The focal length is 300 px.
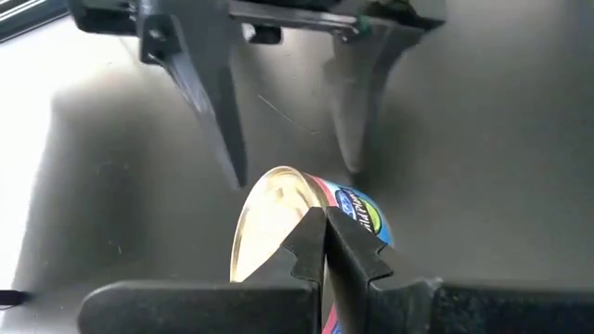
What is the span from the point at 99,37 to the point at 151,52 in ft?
1.14

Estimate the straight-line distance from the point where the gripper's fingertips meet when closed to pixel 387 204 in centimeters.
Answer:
9.1

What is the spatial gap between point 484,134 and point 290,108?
138mm

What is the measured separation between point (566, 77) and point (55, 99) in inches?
18.80

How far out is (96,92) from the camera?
0.33 metres

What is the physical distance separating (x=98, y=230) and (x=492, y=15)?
0.36m

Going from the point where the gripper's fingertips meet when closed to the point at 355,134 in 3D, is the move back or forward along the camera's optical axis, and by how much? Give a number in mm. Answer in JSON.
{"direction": "forward", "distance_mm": 49}

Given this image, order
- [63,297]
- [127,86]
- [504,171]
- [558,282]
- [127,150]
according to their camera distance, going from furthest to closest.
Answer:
[127,86] → [127,150] → [63,297] → [504,171] → [558,282]

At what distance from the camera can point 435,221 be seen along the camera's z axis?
0.18 m

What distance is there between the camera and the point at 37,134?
322 millimetres

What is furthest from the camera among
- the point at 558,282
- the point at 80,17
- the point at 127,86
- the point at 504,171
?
the point at 127,86

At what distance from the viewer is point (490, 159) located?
0.604ft

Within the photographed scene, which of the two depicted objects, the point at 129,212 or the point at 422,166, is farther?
the point at 129,212

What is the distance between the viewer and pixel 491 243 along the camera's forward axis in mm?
164

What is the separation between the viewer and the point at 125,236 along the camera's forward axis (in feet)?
0.76

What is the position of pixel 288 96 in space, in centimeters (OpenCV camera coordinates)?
(-0.9, -6.1, 24.9)

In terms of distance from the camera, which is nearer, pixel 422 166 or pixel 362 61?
pixel 362 61

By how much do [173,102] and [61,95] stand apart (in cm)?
16.5

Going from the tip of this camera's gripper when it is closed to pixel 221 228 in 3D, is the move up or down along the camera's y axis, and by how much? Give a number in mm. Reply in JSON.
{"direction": "down", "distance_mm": 22}

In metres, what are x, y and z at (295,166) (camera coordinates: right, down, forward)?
(-0.003, -0.003, 0.218)

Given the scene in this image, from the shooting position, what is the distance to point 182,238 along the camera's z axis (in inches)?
8.58

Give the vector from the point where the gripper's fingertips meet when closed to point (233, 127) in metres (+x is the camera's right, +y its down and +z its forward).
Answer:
(-0.036, -0.036, 0.011)

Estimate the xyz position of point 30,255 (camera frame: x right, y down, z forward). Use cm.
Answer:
(-22.6, 7.2, 25.0)

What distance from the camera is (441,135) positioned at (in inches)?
7.84

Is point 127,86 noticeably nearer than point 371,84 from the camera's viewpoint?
No

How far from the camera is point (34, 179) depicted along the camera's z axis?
291 mm

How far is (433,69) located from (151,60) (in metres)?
0.19
